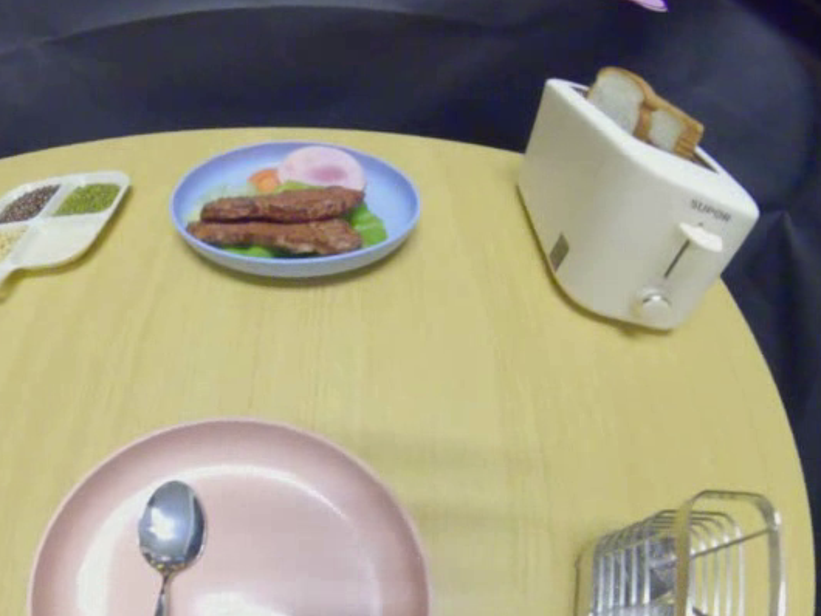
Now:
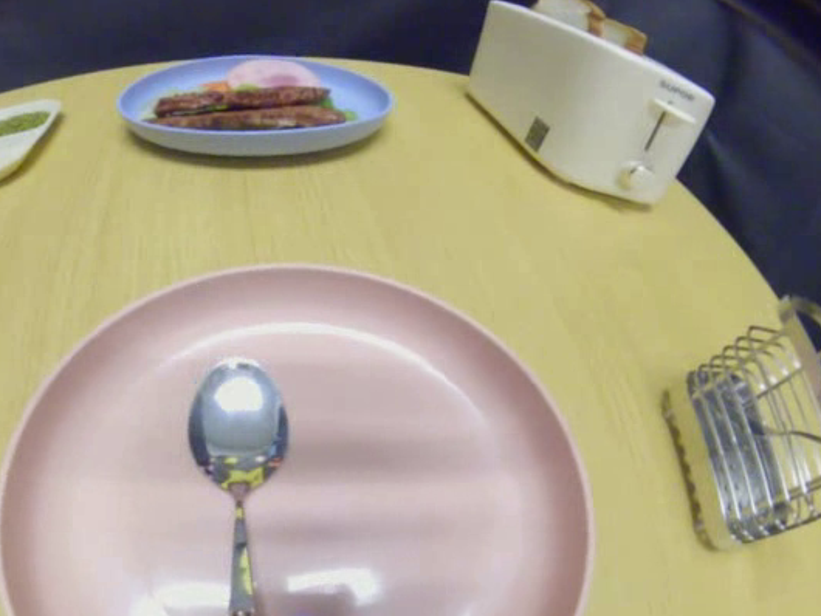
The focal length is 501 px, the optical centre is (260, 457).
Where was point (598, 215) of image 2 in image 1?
[604, 344]
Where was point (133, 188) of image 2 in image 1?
[174, 295]
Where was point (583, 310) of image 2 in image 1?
[529, 458]
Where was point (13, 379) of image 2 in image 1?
[56, 466]
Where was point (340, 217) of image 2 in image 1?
[333, 351]
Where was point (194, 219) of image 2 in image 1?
[213, 341]
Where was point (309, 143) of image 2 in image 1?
[324, 268]
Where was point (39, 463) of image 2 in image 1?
[60, 541]
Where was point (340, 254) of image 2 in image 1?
[319, 392]
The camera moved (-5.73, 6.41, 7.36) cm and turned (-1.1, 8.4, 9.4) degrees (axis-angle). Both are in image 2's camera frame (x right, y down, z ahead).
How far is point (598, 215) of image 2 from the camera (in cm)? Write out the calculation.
Match in image 1: (604, 344)
Lens distortion: too large to triangulate
Depth by eye ≈ 26.7 cm
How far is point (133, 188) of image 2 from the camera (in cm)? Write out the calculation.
Match in image 1: (174, 295)
Lens distortion: too large to triangulate
Depth by eye ≈ 25.7 cm
